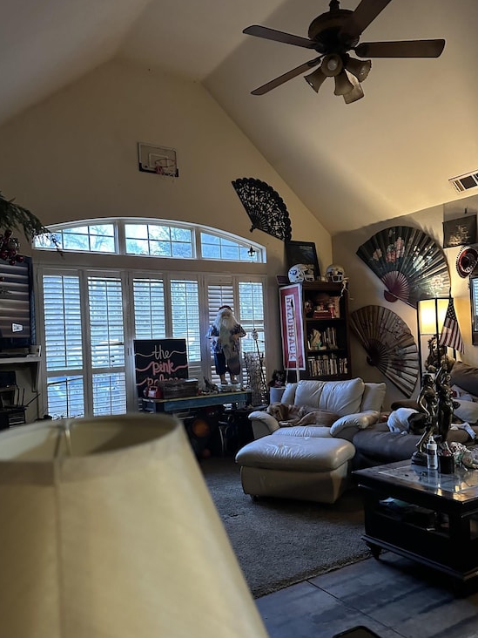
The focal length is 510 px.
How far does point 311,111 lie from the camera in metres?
5.37

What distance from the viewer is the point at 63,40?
3849 mm

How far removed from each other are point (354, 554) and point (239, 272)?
391cm

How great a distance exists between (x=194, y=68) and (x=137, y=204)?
1.65m

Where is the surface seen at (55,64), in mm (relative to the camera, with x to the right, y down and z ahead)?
(-1512, -2088, 4283)

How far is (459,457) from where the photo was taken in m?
2.96

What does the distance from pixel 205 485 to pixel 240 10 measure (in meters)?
5.00

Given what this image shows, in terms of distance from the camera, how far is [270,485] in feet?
12.8

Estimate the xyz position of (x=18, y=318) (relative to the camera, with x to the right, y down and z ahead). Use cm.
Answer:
(-197, 0, 458)

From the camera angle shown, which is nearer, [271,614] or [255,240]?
[271,614]

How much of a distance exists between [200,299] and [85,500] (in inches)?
222

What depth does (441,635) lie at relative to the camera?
2.14 metres

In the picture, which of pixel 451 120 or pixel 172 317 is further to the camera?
pixel 172 317

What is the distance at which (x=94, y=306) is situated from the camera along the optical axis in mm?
5311

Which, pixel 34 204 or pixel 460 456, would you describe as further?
pixel 34 204

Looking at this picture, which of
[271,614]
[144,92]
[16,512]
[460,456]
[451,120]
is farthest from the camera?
[144,92]

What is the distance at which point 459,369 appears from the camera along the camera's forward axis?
15.4 ft

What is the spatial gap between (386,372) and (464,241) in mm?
1783

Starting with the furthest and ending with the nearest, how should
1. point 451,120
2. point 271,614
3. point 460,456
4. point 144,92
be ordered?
point 144,92
point 451,120
point 460,456
point 271,614

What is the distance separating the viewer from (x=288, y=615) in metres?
2.38

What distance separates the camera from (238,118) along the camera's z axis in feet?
20.4

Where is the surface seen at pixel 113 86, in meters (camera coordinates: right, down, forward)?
(-1.32, -2.44, 5.45)

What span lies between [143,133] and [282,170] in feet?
5.97
